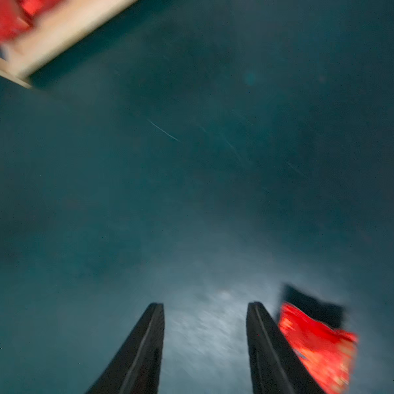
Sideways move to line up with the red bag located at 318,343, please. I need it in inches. 3.6 right
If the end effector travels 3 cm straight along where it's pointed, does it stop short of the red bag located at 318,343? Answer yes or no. Yes
